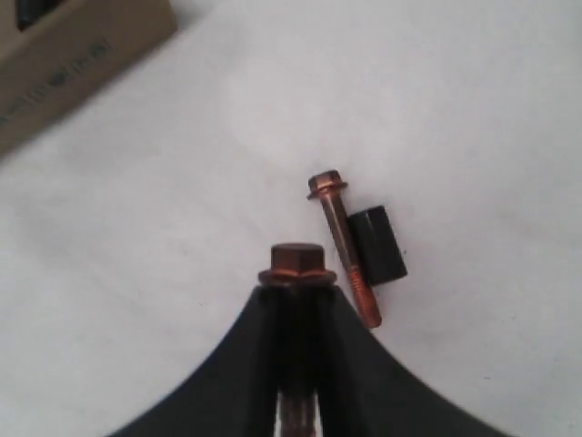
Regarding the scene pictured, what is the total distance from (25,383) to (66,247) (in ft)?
0.207

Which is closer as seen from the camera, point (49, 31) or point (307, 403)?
point (307, 403)

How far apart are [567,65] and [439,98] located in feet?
0.229

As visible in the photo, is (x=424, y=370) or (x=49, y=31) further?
(x=424, y=370)

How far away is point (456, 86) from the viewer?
23.2cm

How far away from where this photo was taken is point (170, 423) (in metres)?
0.061

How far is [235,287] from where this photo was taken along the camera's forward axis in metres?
0.214

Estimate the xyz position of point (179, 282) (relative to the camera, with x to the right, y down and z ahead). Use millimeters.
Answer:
(-53, 40, 214)

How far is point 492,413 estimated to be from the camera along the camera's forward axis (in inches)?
8.23

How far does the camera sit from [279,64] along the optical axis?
0.756 ft

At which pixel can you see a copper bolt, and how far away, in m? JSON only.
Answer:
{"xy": [296, 263], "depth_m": 0.108}

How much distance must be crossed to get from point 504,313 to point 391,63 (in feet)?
0.443

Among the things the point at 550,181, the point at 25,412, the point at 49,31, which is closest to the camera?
the point at 49,31

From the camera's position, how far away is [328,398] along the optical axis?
0.298 feet

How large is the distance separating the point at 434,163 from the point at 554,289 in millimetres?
83

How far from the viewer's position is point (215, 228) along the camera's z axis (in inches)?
8.59

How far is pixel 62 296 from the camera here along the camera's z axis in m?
0.211

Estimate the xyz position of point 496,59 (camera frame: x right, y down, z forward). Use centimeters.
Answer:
(10.5, -7.2, 23.4)
